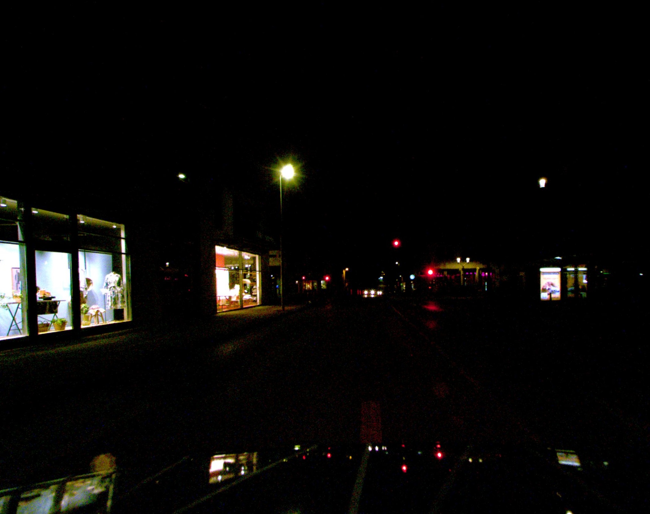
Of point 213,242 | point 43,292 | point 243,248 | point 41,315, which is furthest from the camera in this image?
point 243,248

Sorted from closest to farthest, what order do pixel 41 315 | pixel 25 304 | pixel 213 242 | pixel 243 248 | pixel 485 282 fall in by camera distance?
1. pixel 25 304
2. pixel 41 315
3. pixel 213 242
4. pixel 243 248
5. pixel 485 282

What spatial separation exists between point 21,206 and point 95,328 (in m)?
3.78

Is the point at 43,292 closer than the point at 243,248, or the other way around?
the point at 43,292

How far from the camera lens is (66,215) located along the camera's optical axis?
9.53 metres

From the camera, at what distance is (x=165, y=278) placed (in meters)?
15.6

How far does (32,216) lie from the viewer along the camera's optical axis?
898cm

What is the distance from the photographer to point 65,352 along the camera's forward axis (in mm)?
8187

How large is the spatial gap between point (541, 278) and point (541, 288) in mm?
577

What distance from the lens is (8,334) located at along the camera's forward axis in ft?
28.7

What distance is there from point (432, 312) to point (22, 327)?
50.0 feet

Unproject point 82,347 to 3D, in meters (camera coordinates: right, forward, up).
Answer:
(-6.10, 8.71, -2.41)

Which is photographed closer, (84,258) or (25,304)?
(25,304)

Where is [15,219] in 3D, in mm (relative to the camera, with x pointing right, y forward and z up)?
(-8638, 10380, 951)

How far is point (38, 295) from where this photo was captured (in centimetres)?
922

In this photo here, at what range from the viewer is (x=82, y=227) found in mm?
11836

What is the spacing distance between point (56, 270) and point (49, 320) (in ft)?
4.64

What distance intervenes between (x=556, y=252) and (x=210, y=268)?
3676 cm

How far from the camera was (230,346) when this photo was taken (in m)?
8.83

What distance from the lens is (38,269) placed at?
31.4ft

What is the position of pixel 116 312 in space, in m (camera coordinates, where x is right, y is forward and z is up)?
(-6.62, 10.99, -1.92)

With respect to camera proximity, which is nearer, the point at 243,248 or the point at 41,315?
the point at 41,315

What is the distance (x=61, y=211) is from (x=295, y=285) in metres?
45.9
